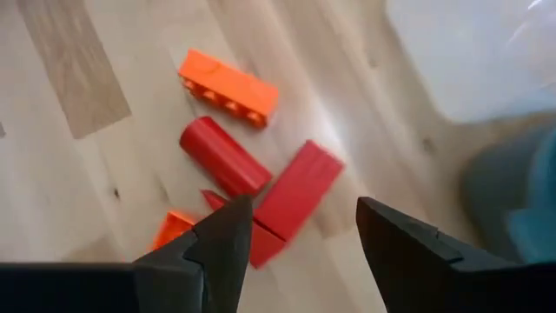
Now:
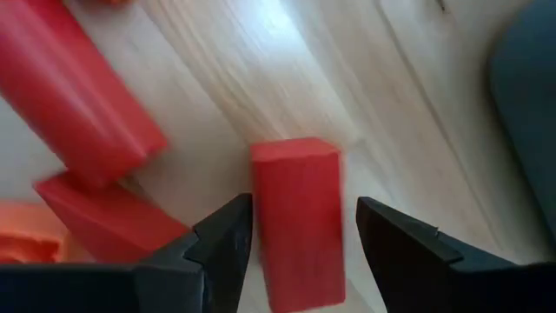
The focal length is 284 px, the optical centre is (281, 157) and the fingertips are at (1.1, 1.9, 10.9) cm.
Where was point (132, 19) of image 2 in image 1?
[263, 136]
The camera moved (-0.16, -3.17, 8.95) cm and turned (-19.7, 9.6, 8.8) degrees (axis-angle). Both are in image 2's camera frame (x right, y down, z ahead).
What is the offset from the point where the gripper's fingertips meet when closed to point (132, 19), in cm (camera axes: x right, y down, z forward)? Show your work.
Match in image 1: (263, 136)
Lens distortion: small
Corrected for the turn = (263, 136) rotated by (19.7, -9.6, -8.8) degrees = (198, 37)
Parallax in x = 198 - 132 = 66 px
Pixels from centre = 198 - 281 = -83 px
Depth = (focal length * move right - pixels from centre * move ahead) / parallax = (284 * (-0.16) - (-83) * 8.95) / 66 = (-45.44 - (-742.85)) / 66 = 697.41 / 66 = 10.6 cm
Right of the camera = (x - centre x) * depth / focal length = (132 - 281) * 10.6 / 284 = -5.6 cm
Down from the camera = (y - centre y) * depth / focal length = (19 - 157) * 10.6 / 284 = -5.2 cm
From the fingertips = (right, down, depth) - fingertips = (-5.6, -5.2, 10.6) - (1.1, 1.9, 10.9) = (-6.7, -7.1, -0.3) cm
Would the fingertips close on that exact spot? no
